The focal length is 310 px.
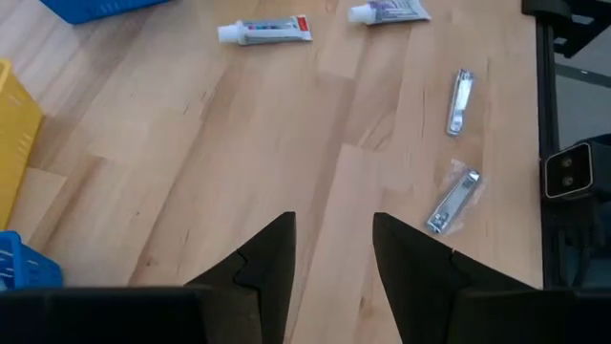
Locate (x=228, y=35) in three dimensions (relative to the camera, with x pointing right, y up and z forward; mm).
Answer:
(-84, 147, 326)

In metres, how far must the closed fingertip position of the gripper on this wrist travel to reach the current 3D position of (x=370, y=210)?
0.175

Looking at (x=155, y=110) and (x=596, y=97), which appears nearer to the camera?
(x=155, y=110)

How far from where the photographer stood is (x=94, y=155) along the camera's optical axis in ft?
0.933

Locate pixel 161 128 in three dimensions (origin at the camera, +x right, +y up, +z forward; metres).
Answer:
(-0.142, 0.045, 0.298)

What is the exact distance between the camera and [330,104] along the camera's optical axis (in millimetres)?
318

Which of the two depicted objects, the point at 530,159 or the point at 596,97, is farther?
the point at 596,97

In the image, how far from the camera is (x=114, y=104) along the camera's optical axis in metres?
0.306

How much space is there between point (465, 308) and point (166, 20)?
40.6 cm

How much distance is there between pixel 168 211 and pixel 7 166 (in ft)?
0.439

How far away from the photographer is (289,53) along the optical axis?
1.119 ft

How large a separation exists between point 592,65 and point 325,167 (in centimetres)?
181.4

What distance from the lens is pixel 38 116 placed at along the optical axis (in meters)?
0.289

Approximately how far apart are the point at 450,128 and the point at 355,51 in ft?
0.439

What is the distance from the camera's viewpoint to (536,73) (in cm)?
34.9

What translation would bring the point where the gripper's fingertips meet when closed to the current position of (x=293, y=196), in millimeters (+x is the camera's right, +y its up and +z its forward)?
(-23, 0, 170)

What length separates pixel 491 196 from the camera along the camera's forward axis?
28.9cm

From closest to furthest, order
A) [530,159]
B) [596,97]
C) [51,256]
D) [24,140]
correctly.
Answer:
1. [51,256]
2. [24,140]
3. [530,159]
4. [596,97]

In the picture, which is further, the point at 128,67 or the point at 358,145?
the point at 128,67

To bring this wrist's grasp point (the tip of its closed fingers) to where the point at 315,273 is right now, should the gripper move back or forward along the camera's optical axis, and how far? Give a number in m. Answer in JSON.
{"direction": "forward", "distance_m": 0.145}

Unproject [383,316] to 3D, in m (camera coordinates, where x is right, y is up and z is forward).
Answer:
(0.060, -0.113, 0.245)

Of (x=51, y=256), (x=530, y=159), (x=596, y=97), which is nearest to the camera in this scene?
(x=51, y=256)

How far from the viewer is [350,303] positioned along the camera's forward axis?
248mm

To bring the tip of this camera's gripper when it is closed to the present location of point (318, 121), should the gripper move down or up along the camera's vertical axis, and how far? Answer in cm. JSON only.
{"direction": "up", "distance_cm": 7.2}

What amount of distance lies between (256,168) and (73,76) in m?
0.218

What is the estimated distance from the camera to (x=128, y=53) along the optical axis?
331 millimetres

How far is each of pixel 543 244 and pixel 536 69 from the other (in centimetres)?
20.6
